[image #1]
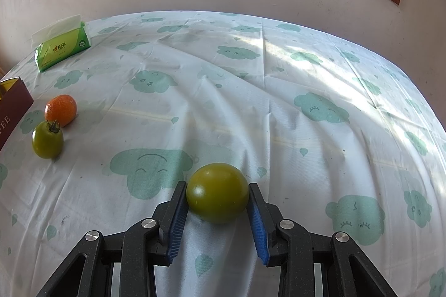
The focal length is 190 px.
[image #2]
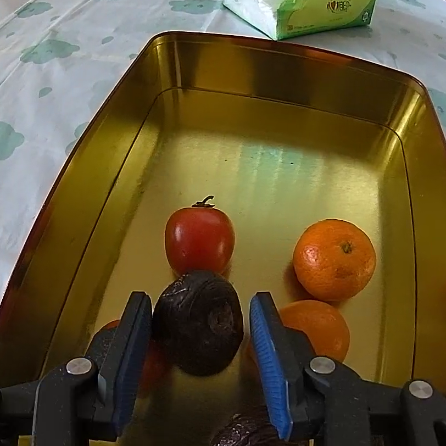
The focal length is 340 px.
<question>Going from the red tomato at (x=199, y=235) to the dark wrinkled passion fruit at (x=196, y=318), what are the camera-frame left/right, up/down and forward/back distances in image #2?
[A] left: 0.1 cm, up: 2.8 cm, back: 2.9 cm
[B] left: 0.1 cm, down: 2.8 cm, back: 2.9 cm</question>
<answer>[B] left: 0.1 cm, down: 2.8 cm, back: 2.9 cm</answer>
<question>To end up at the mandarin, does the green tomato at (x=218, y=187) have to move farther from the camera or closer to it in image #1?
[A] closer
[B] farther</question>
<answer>[B] farther</answer>
